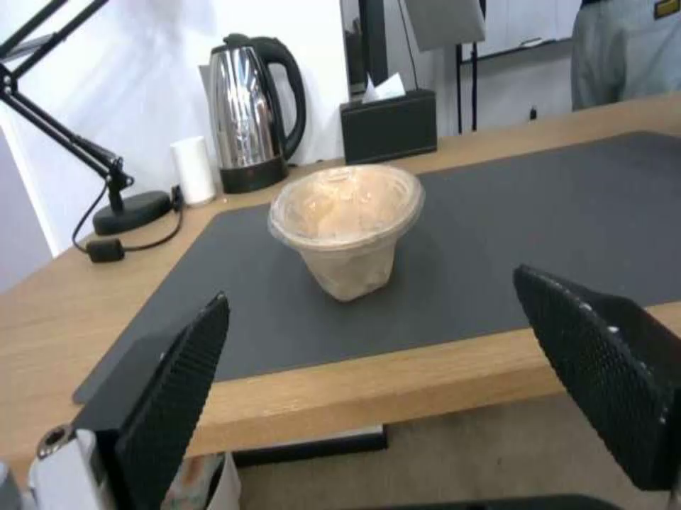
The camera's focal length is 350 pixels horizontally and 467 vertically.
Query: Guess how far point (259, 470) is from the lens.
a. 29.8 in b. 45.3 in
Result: b. 45.3 in
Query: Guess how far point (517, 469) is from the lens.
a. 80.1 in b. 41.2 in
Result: b. 41.2 in
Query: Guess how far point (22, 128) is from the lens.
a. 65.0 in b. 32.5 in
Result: b. 32.5 in
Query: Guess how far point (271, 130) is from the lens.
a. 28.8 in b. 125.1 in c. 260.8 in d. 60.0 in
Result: a. 28.8 in
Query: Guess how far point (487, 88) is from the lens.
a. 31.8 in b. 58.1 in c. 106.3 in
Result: c. 106.3 in
